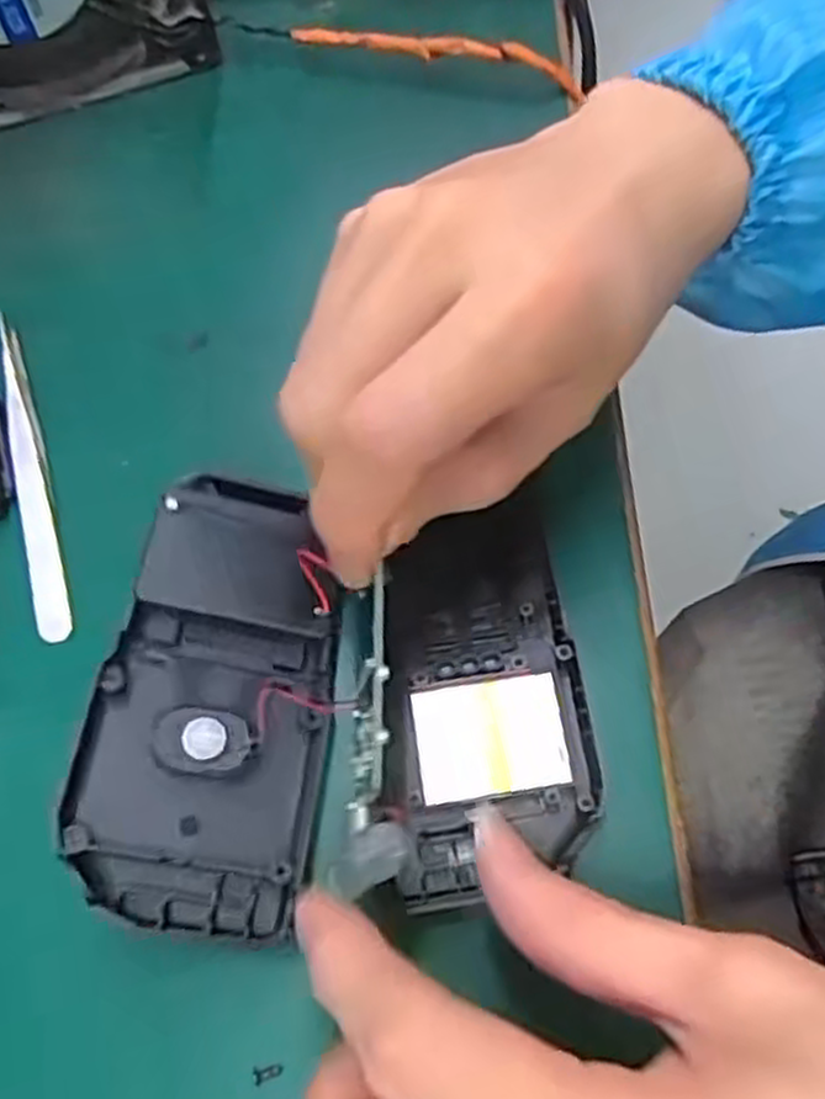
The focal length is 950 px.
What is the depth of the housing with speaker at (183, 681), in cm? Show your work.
Endpoints: (242, 481), (163, 931)
Real size: about 11.7 cm
Size in the image = sqrt((242 - 163)^2 + (931 - 481)^2) = 457 px
Depth = focal length * real size / size in the image = 950 * 11.7 / 457 = 24.3 cm
